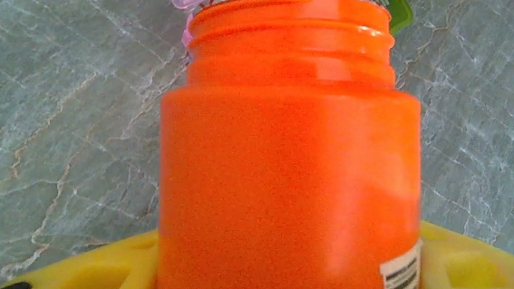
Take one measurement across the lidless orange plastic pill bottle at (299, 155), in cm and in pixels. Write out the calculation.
Physical span ≈ 4.6 cm
Edges: (160, 155), (419, 155)
Span in pixels = 419 - 160 = 259 px
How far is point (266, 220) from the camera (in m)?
0.053
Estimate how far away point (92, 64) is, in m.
0.126
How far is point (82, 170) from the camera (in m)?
0.121
